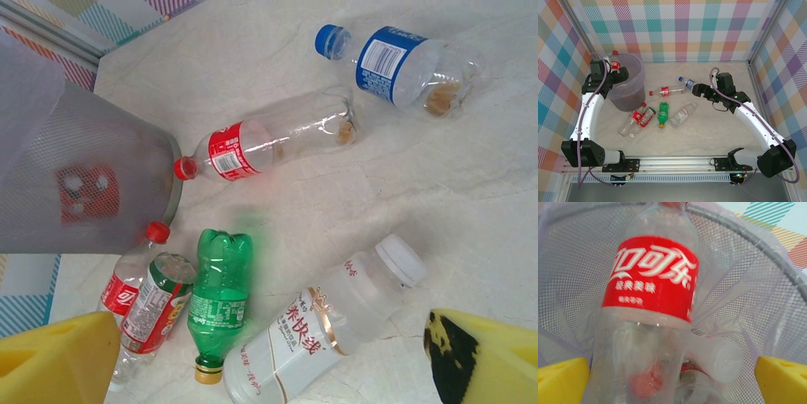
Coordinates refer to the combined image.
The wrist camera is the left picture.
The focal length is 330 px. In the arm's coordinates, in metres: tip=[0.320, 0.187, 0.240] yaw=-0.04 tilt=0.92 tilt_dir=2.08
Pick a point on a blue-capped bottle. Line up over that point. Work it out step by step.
Blue-capped bottle: at (395, 64)
Spot straight below the gripper: (423, 309)
Gap right in the picture ≈ 0.015 m (as if seen from straight overhead; perspective puts the point's pixel left of the landing spot)
Gap up in the picture ≈ 0.189 m
Picture right, in the arm's axes = (cos(yaw), sin(yaw)) = (cos(-0.04), sin(-0.04)) = (0.999, -0.040)
Picture up, in the arm's axes = (-sin(yaw), cos(yaw)) = (0.040, 0.999)
Move = gap right * picture right + gap up * picture up = 0.015 * (0.999, -0.040) + 0.189 * (0.040, 0.999) = (0.023, 0.188) m
New position = tip + move = (0.320, 0.187) + (0.023, 0.188) = (0.343, 0.375) m
Distance to move = sqrt(0.023^2 + 0.188^2) = 0.189 m
Lined up before the move (within 0.02 m)? 0.189 >= 0.02, so no
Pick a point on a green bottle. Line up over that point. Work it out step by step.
Green bottle: at (220, 294)
Spot straight below the gripper: (423, 309)
Gap right in the picture ≈ -0.181 m
Gap up in the picture ≈ 0.014 m
Picture right, in the arm's axes = (cos(yaw), sin(yaw)) = (cos(-0.04), sin(-0.04)) = (0.999, -0.040)
Picture up, in the arm's axes = (-sin(yaw), cos(yaw)) = (0.040, 0.999)
Move = gap right * picture right + gap up * picture up = -0.181 * (0.999, -0.040) + 0.014 * (0.040, 0.999) = (-0.180, 0.021) m
New position = tip + move = (0.320, 0.187) + (-0.180, 0.021) = (0.140, 0.208) m
Distance to move = sqrt((-0.180)^2 + 0.021^2) = 0.181 m
Lined up before the move (within 0.02 m)? 0.181 >= 0.02, so no
